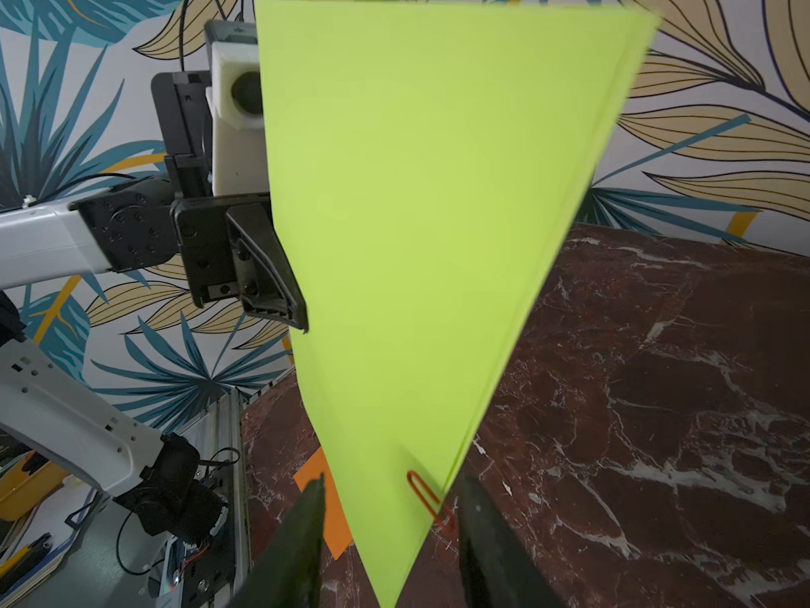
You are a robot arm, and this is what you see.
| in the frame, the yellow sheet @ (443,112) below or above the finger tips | Above. |
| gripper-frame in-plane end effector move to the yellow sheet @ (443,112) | 0.4 inches to the right; 3.5 inches up. |
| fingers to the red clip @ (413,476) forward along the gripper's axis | 0.5 inches. |
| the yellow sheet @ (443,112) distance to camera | 2.5 inches. |
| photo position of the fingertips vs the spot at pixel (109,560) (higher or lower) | Higher. |
